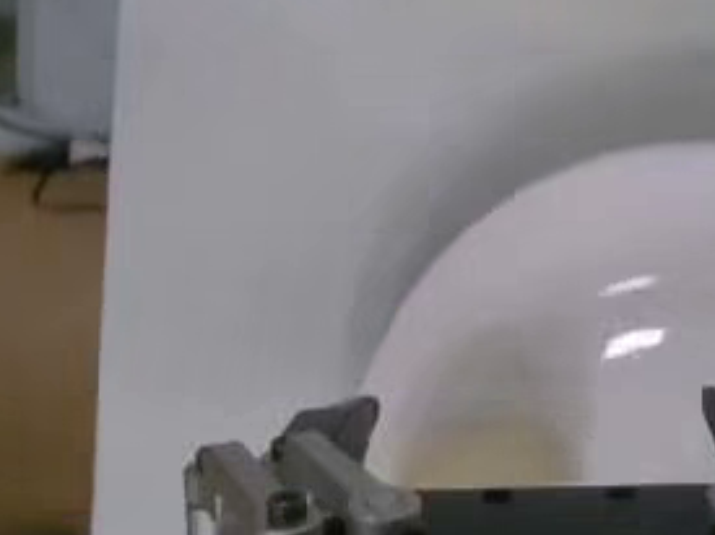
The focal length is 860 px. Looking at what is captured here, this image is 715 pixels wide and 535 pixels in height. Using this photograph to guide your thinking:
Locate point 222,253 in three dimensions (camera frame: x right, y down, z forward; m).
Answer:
(-0.061, -0.007, 0.421)

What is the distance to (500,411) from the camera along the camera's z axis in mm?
401

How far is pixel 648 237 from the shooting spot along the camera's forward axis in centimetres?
38.2

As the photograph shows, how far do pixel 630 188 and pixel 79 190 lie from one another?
0.957 meters

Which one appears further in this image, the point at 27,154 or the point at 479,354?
the point at 27,154

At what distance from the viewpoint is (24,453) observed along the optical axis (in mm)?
1236

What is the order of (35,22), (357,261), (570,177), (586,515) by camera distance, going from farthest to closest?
(35,22) > (357,261) > (570,177) > (586,515)

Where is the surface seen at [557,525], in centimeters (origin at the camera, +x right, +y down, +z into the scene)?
(3.7, 4.8, 15.6)

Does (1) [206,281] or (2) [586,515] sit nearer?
(2) [586,515]

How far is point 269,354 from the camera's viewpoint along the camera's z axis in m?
0.420

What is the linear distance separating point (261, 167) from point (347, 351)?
9.6 centimetres

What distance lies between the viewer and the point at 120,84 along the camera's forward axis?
1.394 feet

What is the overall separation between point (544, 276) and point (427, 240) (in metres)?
0.058

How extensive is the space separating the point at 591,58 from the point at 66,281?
95.9 cm

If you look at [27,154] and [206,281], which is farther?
[27,154]

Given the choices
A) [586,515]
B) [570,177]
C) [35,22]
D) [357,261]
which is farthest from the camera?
[35,22]

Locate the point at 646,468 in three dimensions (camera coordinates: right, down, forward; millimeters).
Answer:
(137, 97, 395)

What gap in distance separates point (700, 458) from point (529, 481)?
3.27 inches

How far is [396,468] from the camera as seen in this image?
0.403 metres

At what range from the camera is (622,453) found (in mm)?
396

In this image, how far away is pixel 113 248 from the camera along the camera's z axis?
42.8 centimetres

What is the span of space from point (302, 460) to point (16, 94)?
2.933 ft

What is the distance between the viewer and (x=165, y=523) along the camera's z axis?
429 millimetres
